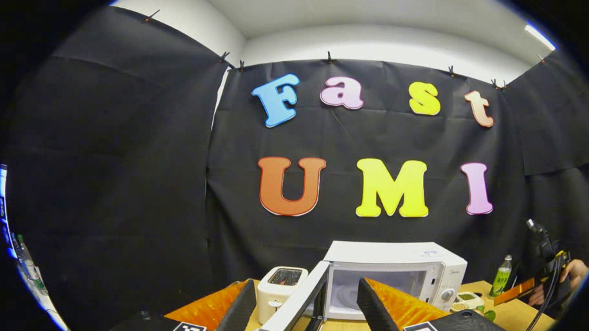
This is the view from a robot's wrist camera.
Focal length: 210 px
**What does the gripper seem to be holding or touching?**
Nothing that can be clearly seen.

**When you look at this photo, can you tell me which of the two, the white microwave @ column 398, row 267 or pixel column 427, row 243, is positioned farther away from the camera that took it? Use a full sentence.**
Measured from the camera, the farther of the white microwave @ column 398, row 267 and pixel column 427, row 243 is pixel column 427, row 243.

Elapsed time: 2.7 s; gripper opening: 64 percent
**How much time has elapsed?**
2.7 s

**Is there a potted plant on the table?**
No, there is no potted plant in view.

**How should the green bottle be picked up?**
Grip it gently around its sides, keeping it upright.

